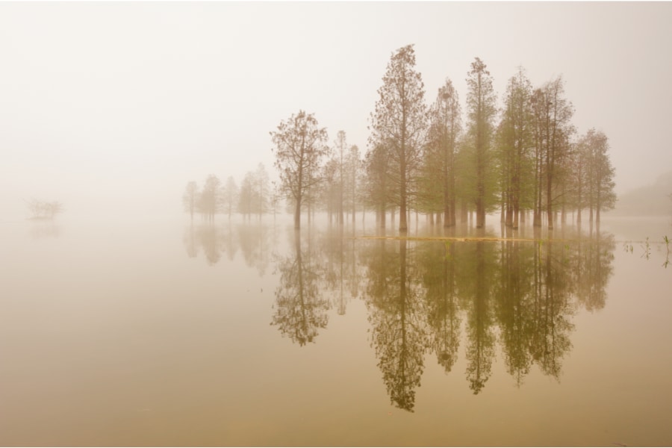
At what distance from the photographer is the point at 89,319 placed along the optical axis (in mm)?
6805

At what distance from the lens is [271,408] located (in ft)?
11.4

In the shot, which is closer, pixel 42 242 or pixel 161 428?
pixel 161 428

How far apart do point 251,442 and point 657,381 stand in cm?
487

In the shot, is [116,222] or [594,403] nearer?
[594,403]

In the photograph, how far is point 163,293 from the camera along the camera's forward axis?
8898 millimetres

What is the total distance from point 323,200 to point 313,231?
31.5 meters

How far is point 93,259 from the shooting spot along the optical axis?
15758mm

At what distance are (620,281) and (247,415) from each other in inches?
450

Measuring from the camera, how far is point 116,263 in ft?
47.5

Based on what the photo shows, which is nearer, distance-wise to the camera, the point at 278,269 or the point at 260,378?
the point at 260,378

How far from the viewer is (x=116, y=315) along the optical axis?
6.99 metres

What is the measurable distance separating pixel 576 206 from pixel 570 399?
5363 centimetres

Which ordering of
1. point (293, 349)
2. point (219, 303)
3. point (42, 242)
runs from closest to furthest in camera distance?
point (293, 349)
point (219, 303)
point (42, 242)

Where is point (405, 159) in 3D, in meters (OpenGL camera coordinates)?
(6.28, 5.81, -29.38)

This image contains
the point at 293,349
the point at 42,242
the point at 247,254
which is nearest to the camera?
the point at 293,349

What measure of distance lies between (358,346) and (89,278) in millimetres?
10466

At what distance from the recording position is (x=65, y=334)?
5.91 metres

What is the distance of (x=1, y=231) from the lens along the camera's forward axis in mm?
37969

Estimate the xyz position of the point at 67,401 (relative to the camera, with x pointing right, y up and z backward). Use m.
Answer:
(-2.99, -1.98, -3.64)

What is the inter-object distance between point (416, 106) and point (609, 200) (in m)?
38.3

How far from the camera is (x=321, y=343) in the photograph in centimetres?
543

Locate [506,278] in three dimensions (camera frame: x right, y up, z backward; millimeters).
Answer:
(5125, -1648, -9812)
